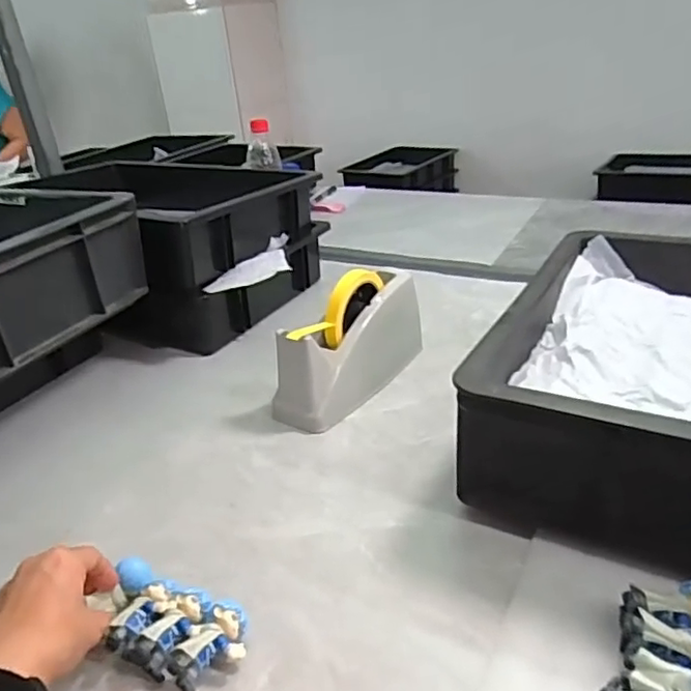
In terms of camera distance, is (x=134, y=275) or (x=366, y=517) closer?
(x=366, y=517)

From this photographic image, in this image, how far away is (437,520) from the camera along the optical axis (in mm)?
528

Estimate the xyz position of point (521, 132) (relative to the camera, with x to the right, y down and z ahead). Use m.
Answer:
(0.686, -0.831, 2.489)

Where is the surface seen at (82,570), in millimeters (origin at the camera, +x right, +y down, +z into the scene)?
(-169, 144, 405)

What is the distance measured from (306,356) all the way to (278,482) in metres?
0.12

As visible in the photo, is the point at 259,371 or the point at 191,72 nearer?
the point at 259,371

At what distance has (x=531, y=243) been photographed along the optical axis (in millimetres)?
1068

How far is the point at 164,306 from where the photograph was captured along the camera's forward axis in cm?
77.6

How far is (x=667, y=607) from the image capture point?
40.1cm

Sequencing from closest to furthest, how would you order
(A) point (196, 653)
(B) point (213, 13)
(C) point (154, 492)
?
(A) point (196, 653) < (C) point (154, 492) < (B) point (213, 13)

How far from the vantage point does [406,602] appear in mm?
456

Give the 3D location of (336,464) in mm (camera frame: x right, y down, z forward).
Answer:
(-9, 113, 599)

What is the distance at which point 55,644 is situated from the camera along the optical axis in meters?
0.36

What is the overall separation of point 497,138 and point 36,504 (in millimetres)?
2354

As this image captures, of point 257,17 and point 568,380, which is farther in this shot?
point 257,17

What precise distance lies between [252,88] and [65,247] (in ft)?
7.38

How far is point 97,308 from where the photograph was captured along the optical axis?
0.69 meters

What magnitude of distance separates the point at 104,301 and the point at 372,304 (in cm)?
29.5

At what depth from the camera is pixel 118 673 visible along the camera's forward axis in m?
0.43

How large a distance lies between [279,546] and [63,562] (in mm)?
171

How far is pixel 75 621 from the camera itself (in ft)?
1.25

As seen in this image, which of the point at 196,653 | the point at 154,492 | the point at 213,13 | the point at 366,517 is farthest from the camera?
the point at 213,13

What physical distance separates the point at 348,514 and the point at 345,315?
225mm
